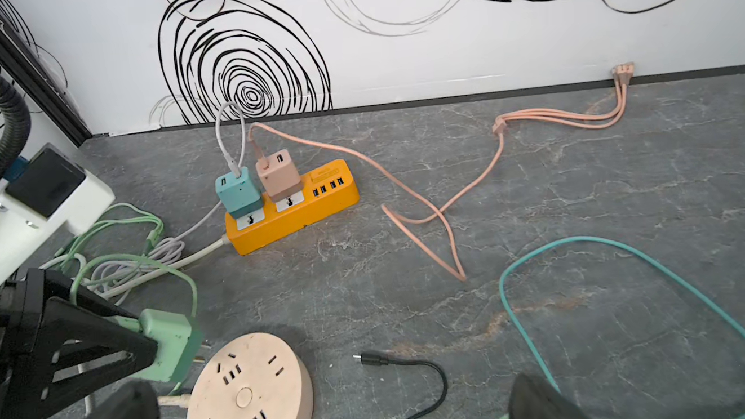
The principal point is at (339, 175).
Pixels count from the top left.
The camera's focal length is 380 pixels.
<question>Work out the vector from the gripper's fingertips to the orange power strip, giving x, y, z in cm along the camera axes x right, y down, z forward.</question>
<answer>[-0.4, -3.3, 33.7]</answer>
